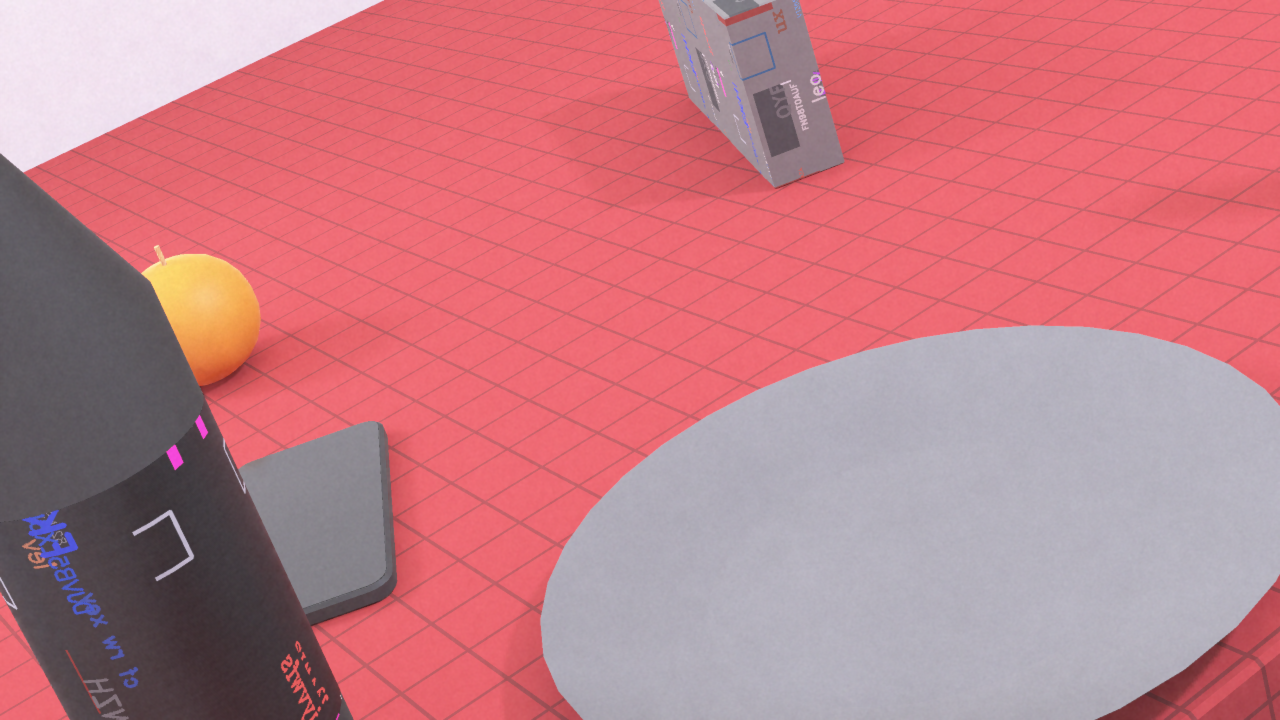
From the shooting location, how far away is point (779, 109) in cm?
96.0

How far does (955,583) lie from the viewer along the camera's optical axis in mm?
631

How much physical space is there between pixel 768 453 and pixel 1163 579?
175 millimetres

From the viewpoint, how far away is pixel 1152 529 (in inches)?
24.48

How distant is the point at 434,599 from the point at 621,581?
0.090 metres

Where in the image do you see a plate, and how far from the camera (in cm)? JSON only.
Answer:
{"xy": [929, 538], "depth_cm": 65.8}

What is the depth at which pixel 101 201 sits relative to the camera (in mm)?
1316

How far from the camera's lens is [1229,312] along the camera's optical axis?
0.736 m

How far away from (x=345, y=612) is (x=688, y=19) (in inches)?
16.82

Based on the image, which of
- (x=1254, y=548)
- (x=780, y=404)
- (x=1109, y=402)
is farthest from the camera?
(x=780, y=404)

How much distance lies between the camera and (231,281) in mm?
958

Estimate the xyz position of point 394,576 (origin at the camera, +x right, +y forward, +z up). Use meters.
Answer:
(-0.093, 0.744, -0.082)

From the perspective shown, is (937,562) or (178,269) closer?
(937,562)

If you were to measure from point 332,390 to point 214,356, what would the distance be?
6.8cm

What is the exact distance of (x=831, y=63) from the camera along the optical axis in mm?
1114

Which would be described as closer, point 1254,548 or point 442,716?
point 1254,548

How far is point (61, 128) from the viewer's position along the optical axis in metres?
1.452

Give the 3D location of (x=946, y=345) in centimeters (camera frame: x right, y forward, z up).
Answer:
(11.6, 73.9, 0.5)
